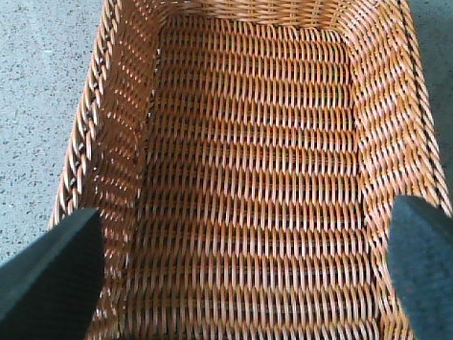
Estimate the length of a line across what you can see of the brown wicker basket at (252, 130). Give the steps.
Physical size ≈ 24.0 cm
Edge pixels: (68, 150), (436, 153)
Apparent size = √((436 − 68)² + (153 − 150)²) = 368 px
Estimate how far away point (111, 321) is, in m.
0.284
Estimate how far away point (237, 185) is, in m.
0.351
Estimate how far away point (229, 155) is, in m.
0.362
